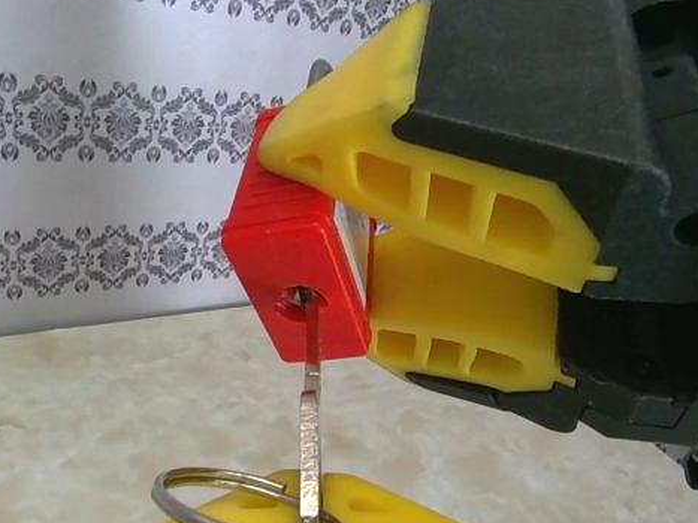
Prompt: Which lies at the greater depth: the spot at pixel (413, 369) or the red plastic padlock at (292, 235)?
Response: spot at pixel (413, 369)

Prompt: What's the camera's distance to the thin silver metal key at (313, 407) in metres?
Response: 0.091

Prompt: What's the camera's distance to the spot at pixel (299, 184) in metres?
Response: 0.110

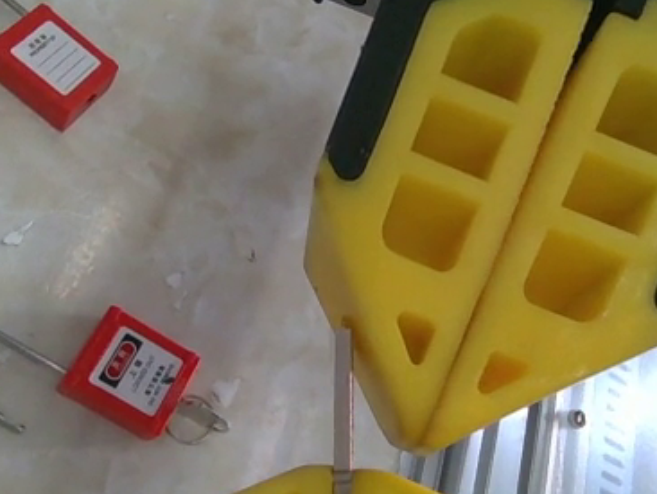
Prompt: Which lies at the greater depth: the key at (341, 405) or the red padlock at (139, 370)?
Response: red padlock

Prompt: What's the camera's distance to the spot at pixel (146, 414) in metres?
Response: 0.288

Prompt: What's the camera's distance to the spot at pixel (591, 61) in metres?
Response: 0.090

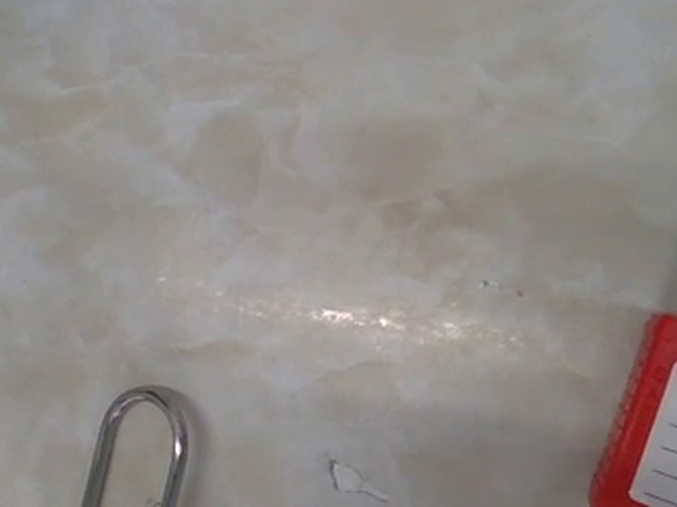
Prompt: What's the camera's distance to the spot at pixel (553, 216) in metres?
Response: 0.192

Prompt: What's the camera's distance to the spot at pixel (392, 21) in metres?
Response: 0.204

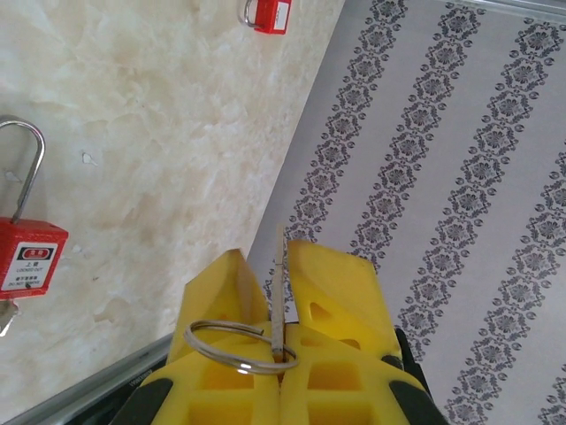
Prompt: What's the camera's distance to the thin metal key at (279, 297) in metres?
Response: 0.091

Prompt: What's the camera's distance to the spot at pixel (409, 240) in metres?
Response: 0.656

